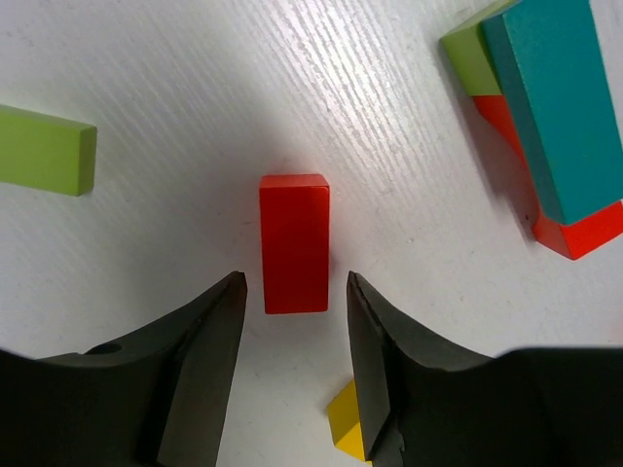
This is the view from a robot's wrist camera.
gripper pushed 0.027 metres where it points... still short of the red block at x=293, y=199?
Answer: No
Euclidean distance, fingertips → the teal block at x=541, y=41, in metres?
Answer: 0.112 metres
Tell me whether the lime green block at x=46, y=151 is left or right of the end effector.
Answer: Left
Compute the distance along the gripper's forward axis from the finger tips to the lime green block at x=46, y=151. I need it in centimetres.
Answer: 2.4 centimetres
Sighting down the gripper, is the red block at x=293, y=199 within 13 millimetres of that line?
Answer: No
